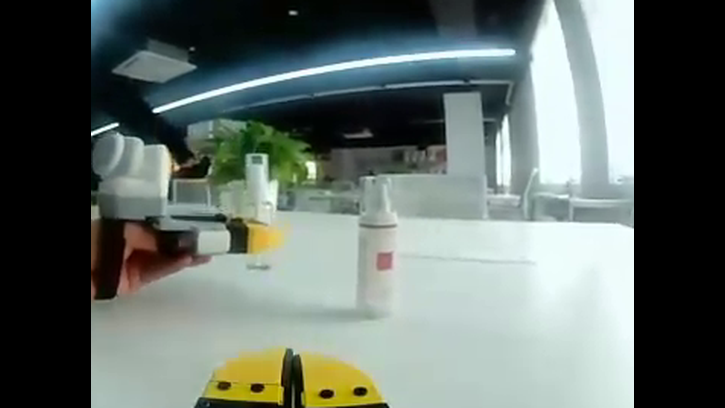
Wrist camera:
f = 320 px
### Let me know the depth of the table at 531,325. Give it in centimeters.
24.7 cm

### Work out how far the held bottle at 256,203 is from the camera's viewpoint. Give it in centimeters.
32.1 cm

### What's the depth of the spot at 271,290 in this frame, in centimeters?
34.2 cm

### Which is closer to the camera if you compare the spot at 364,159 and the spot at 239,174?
the spot at 239,174

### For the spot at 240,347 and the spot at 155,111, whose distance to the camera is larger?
the spot at 155,111

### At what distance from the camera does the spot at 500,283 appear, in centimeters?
37.6 cm

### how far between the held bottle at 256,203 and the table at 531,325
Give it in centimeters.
29.5 cm

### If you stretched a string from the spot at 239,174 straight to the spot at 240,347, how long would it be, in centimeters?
74.6 cm

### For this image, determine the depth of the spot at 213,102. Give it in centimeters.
422.8 cm

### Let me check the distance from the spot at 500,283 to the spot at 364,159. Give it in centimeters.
462.7 cm

